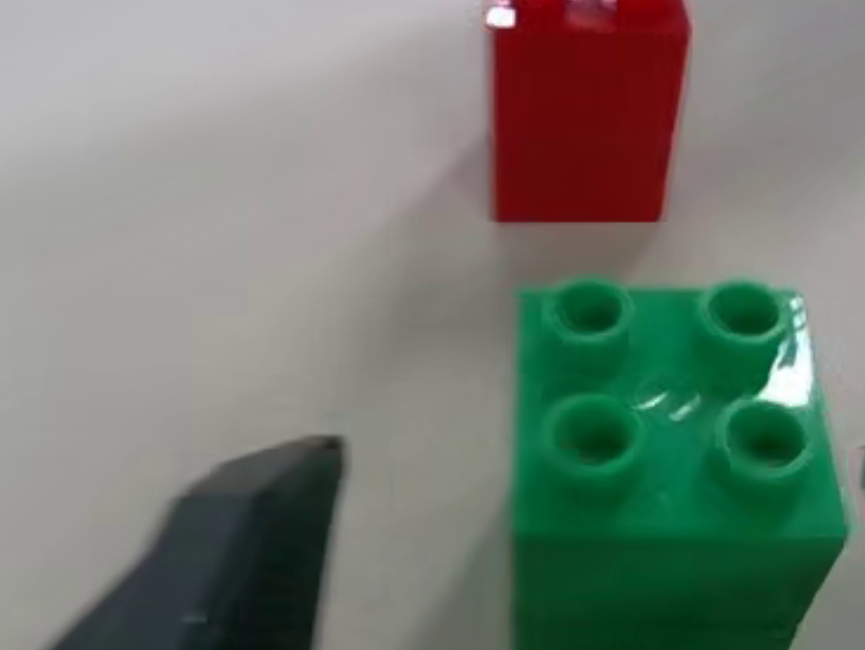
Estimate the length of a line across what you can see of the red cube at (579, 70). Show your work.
Actual size ≈ 3.1 cm
Edge pixels: (488, 70), (684, 70)
Apparent size = 684 - 488 = 196 px
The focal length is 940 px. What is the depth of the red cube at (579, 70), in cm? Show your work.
Distance from the camera = focal length × actual size / apparent size = 940 × 3.1 / 196 = 14.9 cm
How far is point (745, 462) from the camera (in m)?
0.084
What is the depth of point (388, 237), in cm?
16.4
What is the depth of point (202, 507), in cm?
7.8
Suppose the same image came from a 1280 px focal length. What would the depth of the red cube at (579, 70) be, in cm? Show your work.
Distance from the camera = focal length × actual size / apparent size = 1280 × 3.1 / 196 = 20.2 cm
